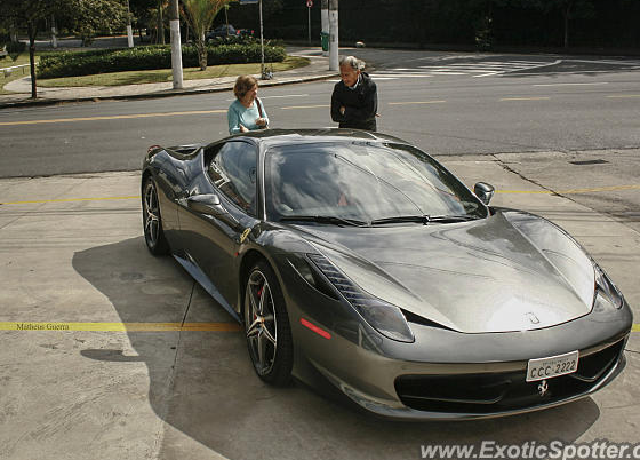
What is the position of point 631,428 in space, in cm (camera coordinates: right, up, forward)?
(156, -99, 363)

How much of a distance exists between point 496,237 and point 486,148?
7.95 m

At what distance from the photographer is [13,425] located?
12.1 feet

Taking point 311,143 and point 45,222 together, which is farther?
point 45,222

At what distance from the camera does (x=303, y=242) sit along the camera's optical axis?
3989mm

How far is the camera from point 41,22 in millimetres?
23059

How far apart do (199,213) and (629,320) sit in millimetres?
2926

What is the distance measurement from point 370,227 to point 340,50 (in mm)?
39542

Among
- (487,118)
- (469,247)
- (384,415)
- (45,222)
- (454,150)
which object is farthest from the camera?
(487,118)

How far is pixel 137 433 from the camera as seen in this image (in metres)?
3.60

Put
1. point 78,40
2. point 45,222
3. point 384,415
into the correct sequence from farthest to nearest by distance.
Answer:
1. point 78,40
2. point 45,222
3. point 384,415

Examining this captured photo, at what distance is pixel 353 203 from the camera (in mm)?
4507

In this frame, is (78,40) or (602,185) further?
(78,40)

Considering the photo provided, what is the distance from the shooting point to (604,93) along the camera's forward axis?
18528mm

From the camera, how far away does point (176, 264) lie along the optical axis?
6287 mm

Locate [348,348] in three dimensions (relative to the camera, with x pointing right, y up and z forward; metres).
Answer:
(0.13, -0.55, 3.40)

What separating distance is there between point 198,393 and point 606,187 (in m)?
6.83

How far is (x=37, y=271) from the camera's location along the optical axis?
618 centimetres

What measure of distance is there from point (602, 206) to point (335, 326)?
5.73 meters

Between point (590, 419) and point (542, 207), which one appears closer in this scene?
point (590, 419)

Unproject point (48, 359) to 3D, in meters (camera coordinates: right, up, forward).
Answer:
(-1.65, -0.79, 4.44)

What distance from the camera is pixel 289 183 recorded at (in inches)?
183

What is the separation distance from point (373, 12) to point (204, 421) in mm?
48210
